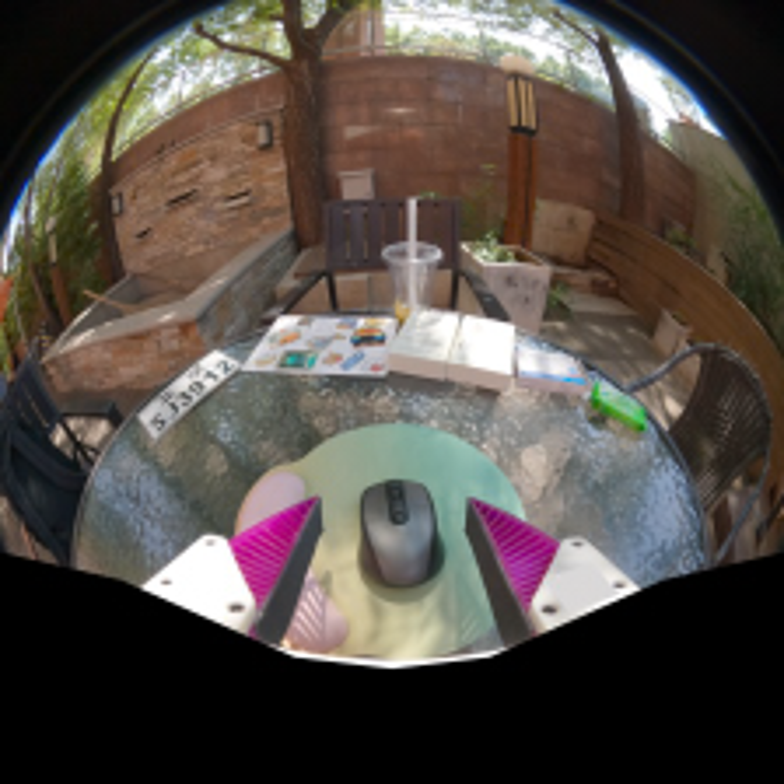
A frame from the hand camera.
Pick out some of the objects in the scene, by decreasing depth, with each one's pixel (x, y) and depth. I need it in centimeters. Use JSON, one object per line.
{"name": "white square planter", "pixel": [523, 288], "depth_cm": 149.4}
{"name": "brown slatted chair", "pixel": [358, 232], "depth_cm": 99.3}
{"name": "sticker sheet", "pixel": [295, 344], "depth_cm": 43.7}
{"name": "clear plastic cup", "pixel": [411, 271], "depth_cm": 41.6}
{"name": "white license plate", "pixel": [201, 379], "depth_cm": 38.4}
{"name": "white book", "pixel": [421, 348], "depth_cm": 37.6}
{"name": "white book", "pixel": [481, 351], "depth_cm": 37.1}
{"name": "white book", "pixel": [551, 372], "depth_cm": 35.2}
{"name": "green plastic object", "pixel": [607, 400], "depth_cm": 30.9}
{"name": "gray computer mouse", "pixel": [397, 519], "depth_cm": 20.1}
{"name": "green mouse pad", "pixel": [449, 614], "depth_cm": 17.3}

